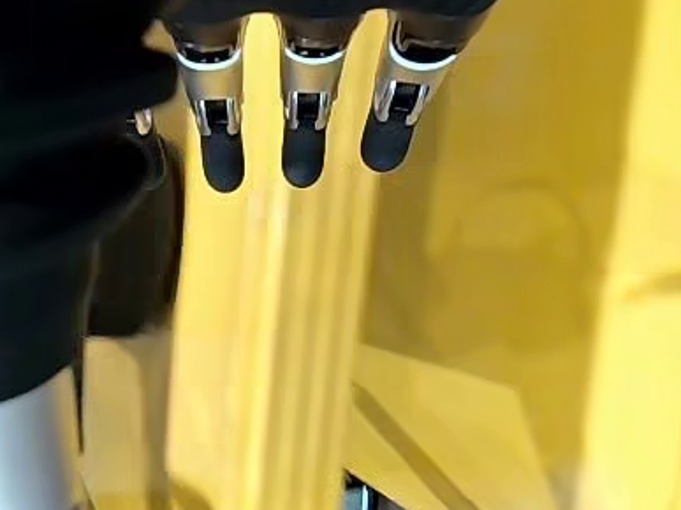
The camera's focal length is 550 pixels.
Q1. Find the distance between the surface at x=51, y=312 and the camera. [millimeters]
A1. The camera sees the surface at x=51, y=312 at a depth of 64 mm.

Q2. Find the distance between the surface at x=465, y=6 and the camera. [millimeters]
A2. The camera sees the surface at x=465, y=6 at a depth of 87 mm.

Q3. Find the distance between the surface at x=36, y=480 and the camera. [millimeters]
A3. The camera sees the surface at x=36, y=480 at a depth of 77 mm.

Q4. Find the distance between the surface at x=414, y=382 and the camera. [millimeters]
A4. The camera sees the surface at x=414, y=382 at a depth of 629 mm.

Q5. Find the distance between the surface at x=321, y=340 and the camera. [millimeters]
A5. The camera sees the surface at x=321, y=340 at a depth of 215 mm.

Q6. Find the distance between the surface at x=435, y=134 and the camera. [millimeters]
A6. The camera sees the surface at x=435, y=134 at a depth of 635 mm.

